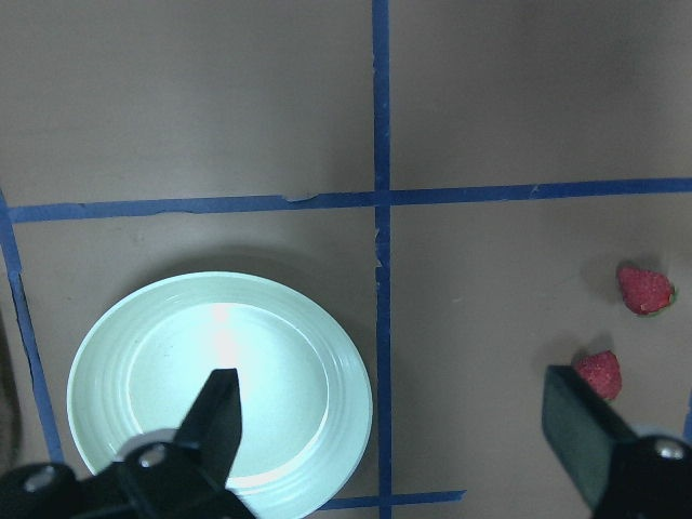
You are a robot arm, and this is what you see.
How far is the point at (140, 366) located from the point at (321, 416)?
Options: 128 millimeters | 47 millimeters | 29 millimeters | 78 millimeters
=> 128 millimeters
the point at (140, 366) further than 200 millimeters from cam
Options: No | Yes
=> Yes
How far do you reckon the point at (263, 475) is from the point at (136, 213)?
Options: 820 millimeters | 205 millimeters | 410 millimeters
=> 205 millimeters
The point at (590, 226) closer than 200 millimeters to the lens?
Options: Yes | No
=> No
Is the point at (243, 95) less than 400 millimeters from the camera?
Options: Yes | No
=> Yes
Can you tell how far the point at (263, 475) is from the camera?
Options: 174 millimeters | 367 millimeters
=> 367 millimeters
Estimate how far the point at (243, 95) lies from the point at (590, 226) in the physical scene.
Options: 419 millimeters | 240 millimeters
=> 240 millimeters
distance from camera to the point at (321, 416)?
Options: 671 millimeters | 357 millimeters
=> 357 millimeters
